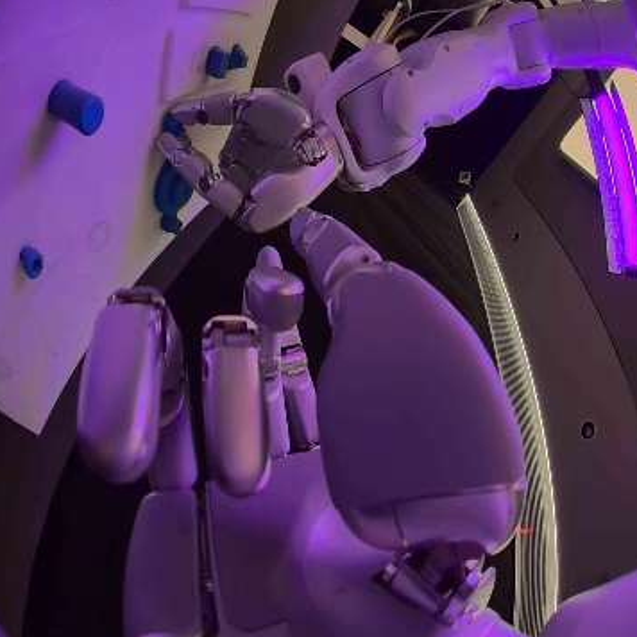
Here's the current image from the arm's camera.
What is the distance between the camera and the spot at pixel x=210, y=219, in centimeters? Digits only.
42.8
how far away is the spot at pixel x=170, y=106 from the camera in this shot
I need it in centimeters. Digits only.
16.3
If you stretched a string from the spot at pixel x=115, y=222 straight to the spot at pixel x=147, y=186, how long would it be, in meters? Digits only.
0.045
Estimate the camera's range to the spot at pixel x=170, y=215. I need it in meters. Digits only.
0.241
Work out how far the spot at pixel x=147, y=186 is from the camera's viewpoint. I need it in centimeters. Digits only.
19.3
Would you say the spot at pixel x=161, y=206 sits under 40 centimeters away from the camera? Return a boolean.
true
